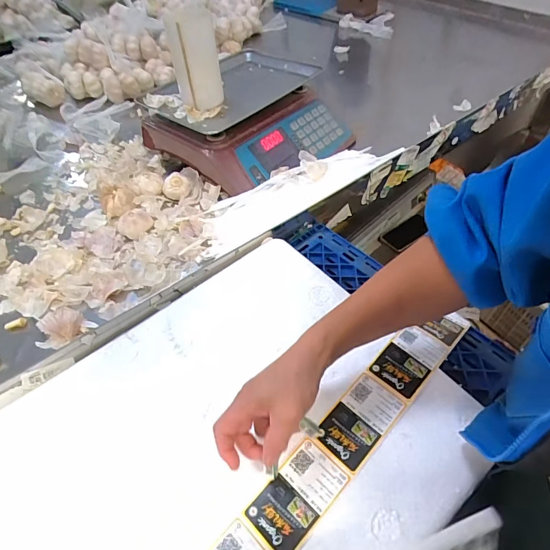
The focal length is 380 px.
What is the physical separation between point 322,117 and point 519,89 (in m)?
0.493

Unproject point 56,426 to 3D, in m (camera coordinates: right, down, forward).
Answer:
(-0.263, 0.181, 0.460)

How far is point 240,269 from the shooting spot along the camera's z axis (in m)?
0.579

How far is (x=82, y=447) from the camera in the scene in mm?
454

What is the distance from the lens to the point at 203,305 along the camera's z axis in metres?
0.535

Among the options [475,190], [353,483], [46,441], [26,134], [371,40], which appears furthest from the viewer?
[371,40]

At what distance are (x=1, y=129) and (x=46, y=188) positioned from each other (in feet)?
0.862

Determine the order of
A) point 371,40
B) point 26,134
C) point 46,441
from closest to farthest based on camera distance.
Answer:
1. point 46,441
2. point 26,134
3. point 371,40

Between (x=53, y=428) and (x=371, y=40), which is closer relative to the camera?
(x=53, y=428)

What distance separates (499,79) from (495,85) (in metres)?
0.020

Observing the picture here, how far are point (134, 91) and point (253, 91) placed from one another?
0.340 m

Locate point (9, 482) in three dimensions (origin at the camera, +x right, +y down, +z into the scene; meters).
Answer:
(-0.295, 0.230, 0.425)

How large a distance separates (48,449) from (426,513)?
41.8 cm

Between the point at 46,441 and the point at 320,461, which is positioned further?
the point at 46,441

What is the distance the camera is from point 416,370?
0.457m

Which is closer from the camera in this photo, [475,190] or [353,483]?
[475,190]

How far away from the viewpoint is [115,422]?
0.469 m

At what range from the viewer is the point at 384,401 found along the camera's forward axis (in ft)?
1.438

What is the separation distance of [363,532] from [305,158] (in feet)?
1.872

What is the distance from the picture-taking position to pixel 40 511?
0.415m

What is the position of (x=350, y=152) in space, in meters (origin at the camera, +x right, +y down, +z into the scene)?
(0.151, -0.244, 0.766)

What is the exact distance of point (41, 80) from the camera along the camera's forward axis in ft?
3.079

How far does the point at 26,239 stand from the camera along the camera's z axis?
65.6 centimetres
